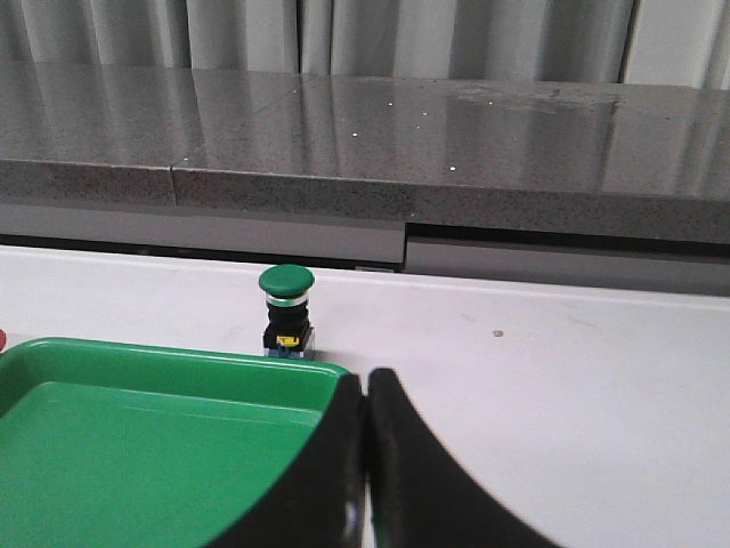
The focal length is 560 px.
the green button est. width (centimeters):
4
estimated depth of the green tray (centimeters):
35
